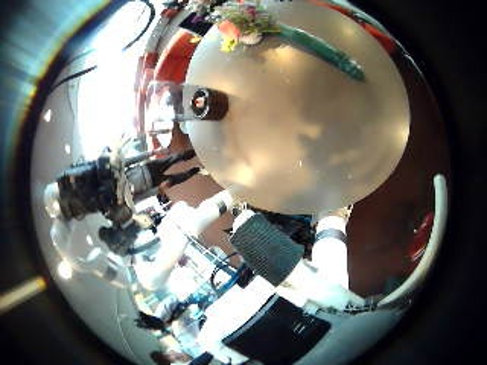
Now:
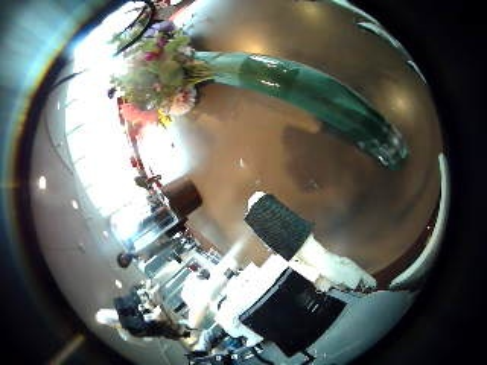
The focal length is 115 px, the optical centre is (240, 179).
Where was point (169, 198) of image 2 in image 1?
[209, 92]
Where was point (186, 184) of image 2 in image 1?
[222, 93]
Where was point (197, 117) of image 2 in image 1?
[255, 49]
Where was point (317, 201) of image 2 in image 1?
[322, 91]
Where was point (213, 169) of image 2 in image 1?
[255, 78]
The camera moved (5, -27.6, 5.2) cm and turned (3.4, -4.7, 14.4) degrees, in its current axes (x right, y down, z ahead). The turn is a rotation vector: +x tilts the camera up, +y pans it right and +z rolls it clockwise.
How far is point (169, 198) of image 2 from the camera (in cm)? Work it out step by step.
Same point in image 1: (209, 92)
Lens distortion: too large to triangulate
Depth by eye: about 27.1 cm
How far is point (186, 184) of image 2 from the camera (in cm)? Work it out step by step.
Same point in image 1: (222, 93)
Lens distortion: too large to triangulate
Depth by eye: about 31.4 cm
